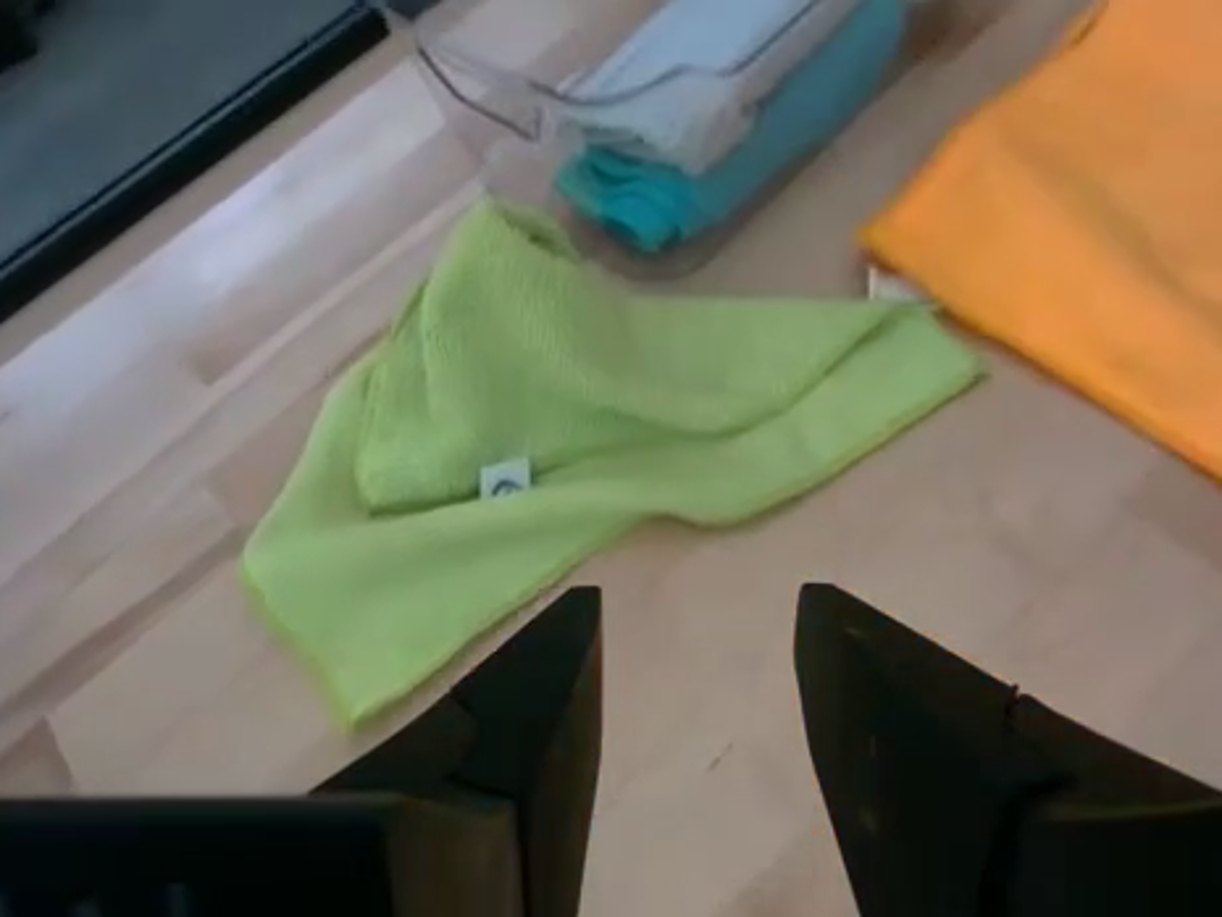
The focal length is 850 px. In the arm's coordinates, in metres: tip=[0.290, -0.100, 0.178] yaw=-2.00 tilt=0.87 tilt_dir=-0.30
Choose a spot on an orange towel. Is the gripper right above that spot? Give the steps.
Orange towel: at (1170, 222)
Where the gripper would land: (732, 829)
Offset right in the picture ≈ 0.191 m
Offset up in the picture ≈ 0.220 m
Picture right, in the arm's axes = (cos(yaw), sin(yaw)) = (cos(-2.00), sin(-2.00)) = (-0.416, -0.909)
Picture up, in the arm's axes = (-sin(yaw), cos(yaw)) = (0.909, -0.416)
Move = offset right × picture right + offset up × picture up = 0.191 × (-0.416, -0.909) + 0.220 × (0.909, -0.416) = (0.121, -0.265) m
Goal = tip + move = (0.290, -0.100) + (0.121, -0.265) = (0.411, -0.365) m
Distance to move = √(0.121² + (-0.265)²) = 0.291 m
Lined up (within 0.02 m)? 0.291 ≥ 0.02, so no
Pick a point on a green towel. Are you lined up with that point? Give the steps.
Green towel: at (681, 405)
Where the gripper would land: (732, 829)
Offset right in the picture ≈ -0.009 m
Offset up in the picture ≈ 0.152 m
Picture right, in the arm's axes = (cos(yaw), sin(yaw)) = (cos(-2.00), sin(-2.00)) = (-0.416, -0.909)
Picture up, in the arm's axes = (-sin(yaw), cos(yaw)) = (0.909, -0.416)
Move = offset right × picture right + offset up × picture up = -0.009 × (-0.416, -0.909) + 0.152 × (0.909, -0.416) = (0.142, -0.055) m
Goal = tip + move = (0.290, -0.100) + (0.142, -0.055) = (0.432, -0.155) m
Distance to move = √(0.142² + (-0.055)²) = 0.152 m
Lined up (within 0.02 m)? 0.152 ≥ 0.02, so no
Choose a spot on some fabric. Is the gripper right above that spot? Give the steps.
Fabric: at (658, 206)
Where the gripper would land: (732, 829)
Offset right in the picture ≈ -0.014 m
Offset up in the picture ≈ 0.242 m
Picture right, in the arm's axes = (cos(yaw), sin(yaw)) = (cos(-2.00), sin(-2.00)) = (-0.416, -0.909)
Picture up, in the arm's axes = (-sin(yaw), cos(yaw)) = (0.909, -0.416)
Move = offset right × picture right + offset up × picture up = -0.014 × (-0.416, -0.909) + 0.242 × (0.909, -0.416) = (0.226, -0.088) m
Goal = tip + move = (0.290, -0.100) + (0.226, -0.088) = (0.516, -0.188) m
Distance to move = √(0.226² + (-0.088)²) = 0.243 m
Lined up (within 0.02 m)? 0.243 ≥ 0.02, so no
